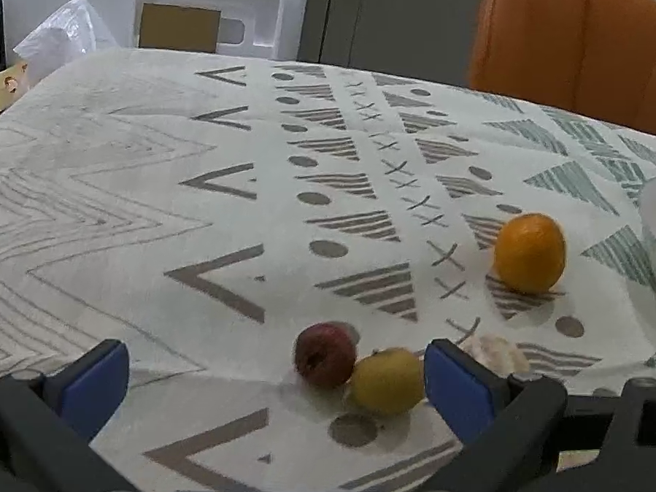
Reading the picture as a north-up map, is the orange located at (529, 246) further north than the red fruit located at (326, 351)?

yes

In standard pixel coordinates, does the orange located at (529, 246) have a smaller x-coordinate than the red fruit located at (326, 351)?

no

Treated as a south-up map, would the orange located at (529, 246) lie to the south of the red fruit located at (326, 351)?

yes

